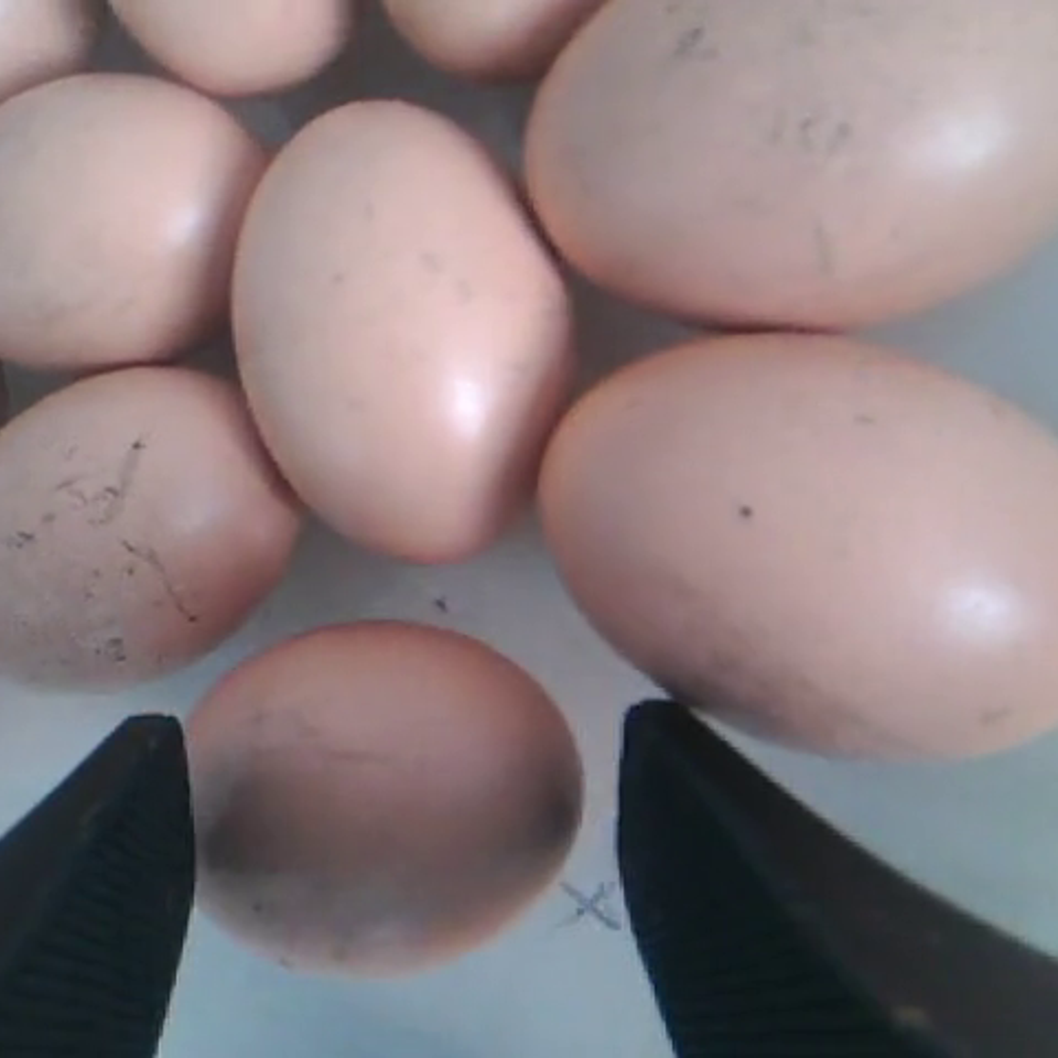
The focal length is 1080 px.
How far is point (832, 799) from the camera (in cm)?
14.6
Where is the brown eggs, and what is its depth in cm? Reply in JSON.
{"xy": [380, 805], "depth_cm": 11.2}
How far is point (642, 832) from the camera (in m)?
0.110
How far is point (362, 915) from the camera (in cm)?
11.2
